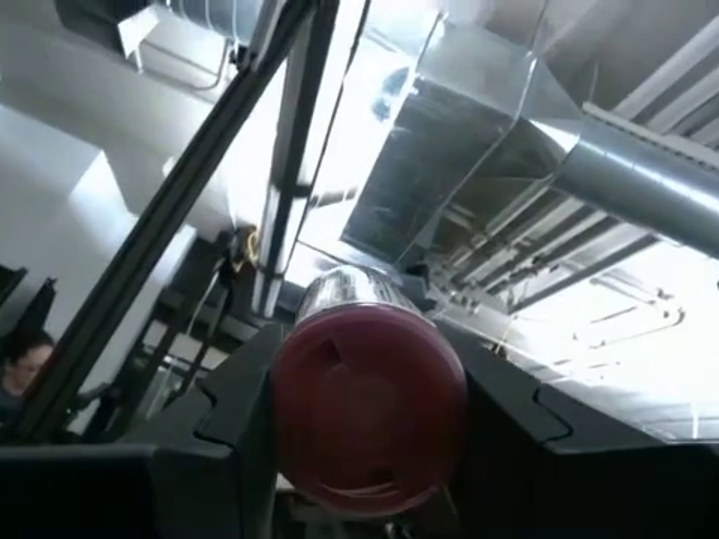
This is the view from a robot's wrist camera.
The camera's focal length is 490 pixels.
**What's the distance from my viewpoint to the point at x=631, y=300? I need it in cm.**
245.4 cm or so.

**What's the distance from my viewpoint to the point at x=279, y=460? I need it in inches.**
Looks like 3.1 in.

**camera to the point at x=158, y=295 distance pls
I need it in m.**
3.410 m, roughly.

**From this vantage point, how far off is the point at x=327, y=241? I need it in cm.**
It's 269.3 cm away.

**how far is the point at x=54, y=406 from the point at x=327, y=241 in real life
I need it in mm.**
Close to 2300 mm.

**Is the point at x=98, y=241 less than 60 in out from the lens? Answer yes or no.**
no

